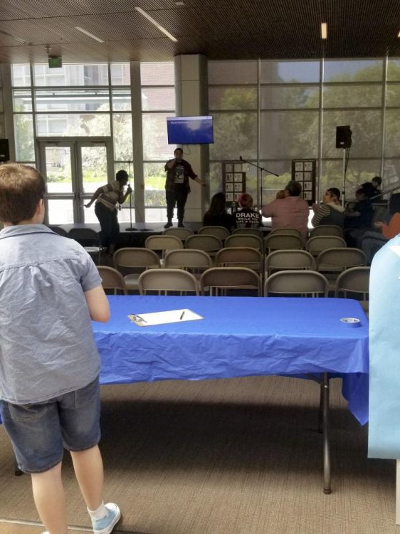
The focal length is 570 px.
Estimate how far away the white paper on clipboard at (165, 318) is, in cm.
276.4
